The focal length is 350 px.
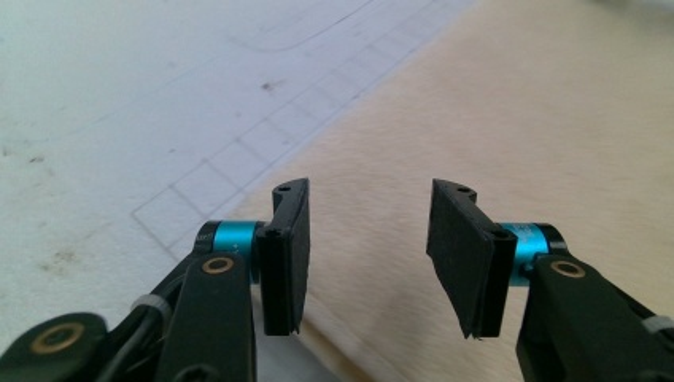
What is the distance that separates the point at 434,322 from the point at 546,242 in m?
0.070

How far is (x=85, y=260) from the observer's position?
13.1cm

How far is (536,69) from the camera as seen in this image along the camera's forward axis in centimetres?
24.5

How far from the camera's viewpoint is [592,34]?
28.5cm

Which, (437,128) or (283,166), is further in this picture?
(437,128)

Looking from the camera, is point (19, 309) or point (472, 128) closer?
point (19, 309)

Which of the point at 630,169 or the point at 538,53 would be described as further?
the point at 538,53

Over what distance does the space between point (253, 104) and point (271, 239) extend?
0.133m

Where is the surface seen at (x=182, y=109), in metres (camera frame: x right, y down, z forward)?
(-0.082, -0.043, 0.181)

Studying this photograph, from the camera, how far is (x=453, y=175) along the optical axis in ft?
0.585

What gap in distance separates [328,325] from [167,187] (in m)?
0.092

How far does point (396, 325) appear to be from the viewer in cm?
13.2

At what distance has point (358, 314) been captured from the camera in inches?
5.23

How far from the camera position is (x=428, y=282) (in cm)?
14.4

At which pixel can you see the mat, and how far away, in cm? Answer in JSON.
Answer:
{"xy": [369, 207], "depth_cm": 16.1}

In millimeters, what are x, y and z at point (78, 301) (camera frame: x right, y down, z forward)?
(-93, 40, 123)

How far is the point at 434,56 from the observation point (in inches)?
9.34
